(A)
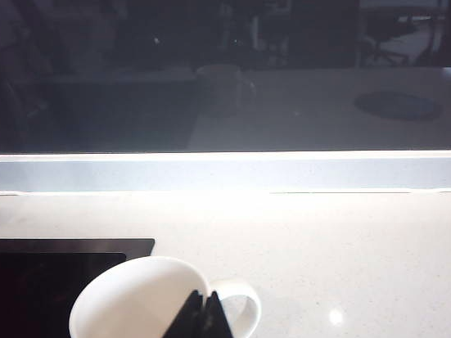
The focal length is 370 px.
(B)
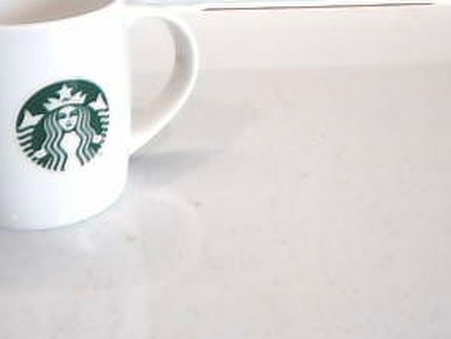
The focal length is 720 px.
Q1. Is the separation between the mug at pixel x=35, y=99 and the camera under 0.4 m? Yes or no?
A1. Yes.

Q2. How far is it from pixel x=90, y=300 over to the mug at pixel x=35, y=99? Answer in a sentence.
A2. The vector from pixel x=90, y=300 to the mug at pixel x=35, y=99 has a length of 0.079 m.

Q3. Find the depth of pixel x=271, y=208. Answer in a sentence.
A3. The depth of pixel x=271, y=208 is 0.323 m.

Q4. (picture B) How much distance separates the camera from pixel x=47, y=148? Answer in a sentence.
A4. Pixel x=47, y=148 lies at roughly 0.288 m from the camera.

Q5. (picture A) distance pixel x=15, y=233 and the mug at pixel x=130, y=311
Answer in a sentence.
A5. Going straight from pixel x=15, y=233 to the mug at pixel x=130, y=311 covers 0.272 m.

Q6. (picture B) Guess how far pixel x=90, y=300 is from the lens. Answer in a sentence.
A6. From the lens, pixel x=90, y=300 is about 0.266 m away.

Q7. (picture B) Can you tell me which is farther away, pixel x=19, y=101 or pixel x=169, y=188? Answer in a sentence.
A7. Ranking pixel x=19, y=101 and pixel x=169, y=188 by depth, the farther comes out as pixel x=169, y=188.

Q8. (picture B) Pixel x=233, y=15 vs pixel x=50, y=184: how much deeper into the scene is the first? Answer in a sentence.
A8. The distance from the camera to pixel x=233, y=15 minus the distance to pixel x=50, y=184 comes out to 0.282 m.

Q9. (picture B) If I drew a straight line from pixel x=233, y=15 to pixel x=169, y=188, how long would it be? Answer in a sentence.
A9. A string stretched from pixel x=233, y=15 to pixel x=169, y=188 would measure 0.275 m.

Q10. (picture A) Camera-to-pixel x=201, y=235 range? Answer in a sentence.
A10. Pixel x=201, y=235 sits 0.444 m from the camera.

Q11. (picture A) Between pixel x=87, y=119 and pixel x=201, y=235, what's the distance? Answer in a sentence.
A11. The direct distance between pixel x=87, y=119 and pixel x=201, y=235 works out to 0.228 m.

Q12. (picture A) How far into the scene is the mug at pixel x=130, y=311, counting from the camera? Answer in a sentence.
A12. The mug at pixel x=130, y=311 has a depth from the camera of 0.271 m.

